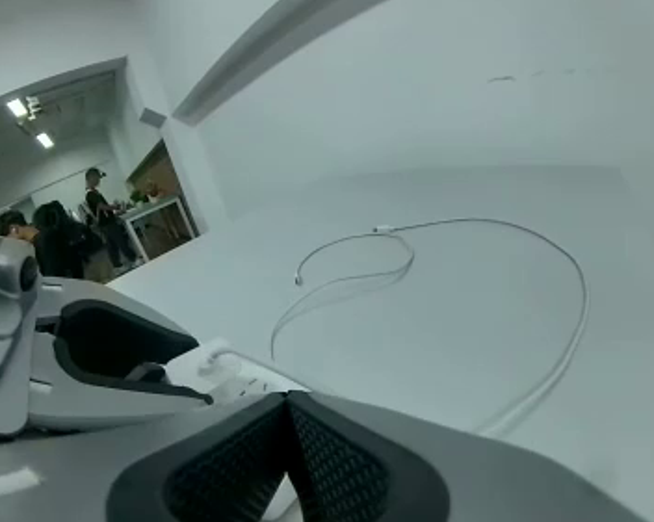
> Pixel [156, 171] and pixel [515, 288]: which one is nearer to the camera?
Pixel [515, 288] is closest.
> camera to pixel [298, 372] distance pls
Somewhere near 252 millimetres.
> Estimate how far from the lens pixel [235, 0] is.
Pixel [235, 0] sits about 953 millimetres away.
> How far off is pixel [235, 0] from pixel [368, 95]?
Roughly 799 millimetres.
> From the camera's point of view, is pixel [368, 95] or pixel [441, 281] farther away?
Pixel [368, 95], by depth.
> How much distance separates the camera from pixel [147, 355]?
Looks like 165 millimetres.
